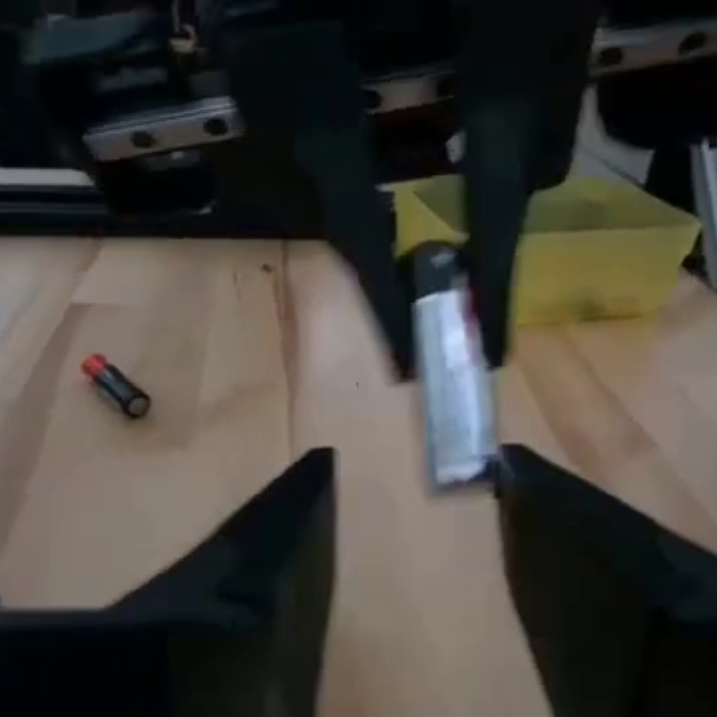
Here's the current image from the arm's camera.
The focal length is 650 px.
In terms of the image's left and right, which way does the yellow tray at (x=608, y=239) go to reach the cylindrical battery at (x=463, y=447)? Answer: left
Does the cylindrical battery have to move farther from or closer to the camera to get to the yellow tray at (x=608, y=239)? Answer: farther
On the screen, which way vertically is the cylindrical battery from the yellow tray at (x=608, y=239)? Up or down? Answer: down
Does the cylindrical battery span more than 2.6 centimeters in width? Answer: no
